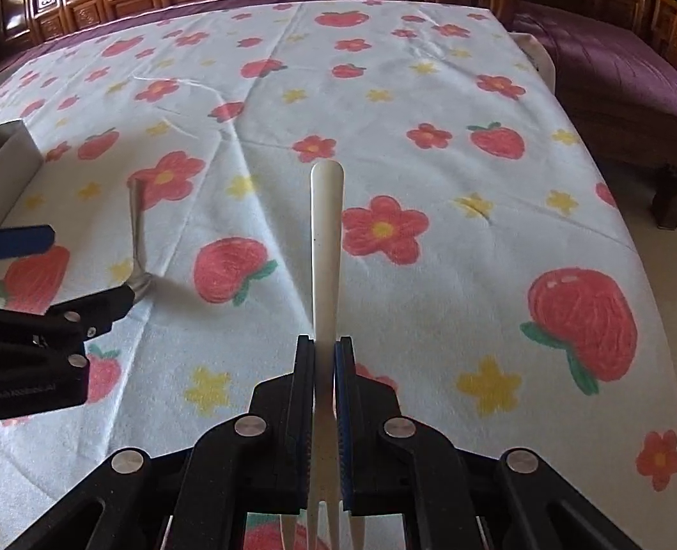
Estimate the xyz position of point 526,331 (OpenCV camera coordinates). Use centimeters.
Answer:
(10.5, 3.3, 20.2)

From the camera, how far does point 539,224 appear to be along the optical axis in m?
0.25

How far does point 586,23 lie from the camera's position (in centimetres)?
81.2

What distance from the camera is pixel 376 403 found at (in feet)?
0.31

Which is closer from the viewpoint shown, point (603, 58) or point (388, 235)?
point (388, 235)

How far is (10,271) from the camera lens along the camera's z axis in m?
0.24

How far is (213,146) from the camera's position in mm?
313

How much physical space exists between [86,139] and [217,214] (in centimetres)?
22.9

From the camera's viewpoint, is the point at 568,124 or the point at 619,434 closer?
the point at 619,434

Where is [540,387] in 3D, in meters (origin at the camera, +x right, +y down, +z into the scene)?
(0.106, 0.060, 0.182)

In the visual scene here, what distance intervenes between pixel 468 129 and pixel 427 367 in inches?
8.63

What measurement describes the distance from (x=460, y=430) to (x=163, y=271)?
0.650ft

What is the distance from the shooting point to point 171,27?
1.810ft

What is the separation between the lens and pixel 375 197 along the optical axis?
0.874 ft

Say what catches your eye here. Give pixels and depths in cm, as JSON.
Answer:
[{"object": "cream plastic fork", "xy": [326, 269], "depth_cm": 13.9}]

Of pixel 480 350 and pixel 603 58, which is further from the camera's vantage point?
pixel 603 58

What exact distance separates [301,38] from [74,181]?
0.34 m

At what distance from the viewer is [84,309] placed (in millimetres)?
145
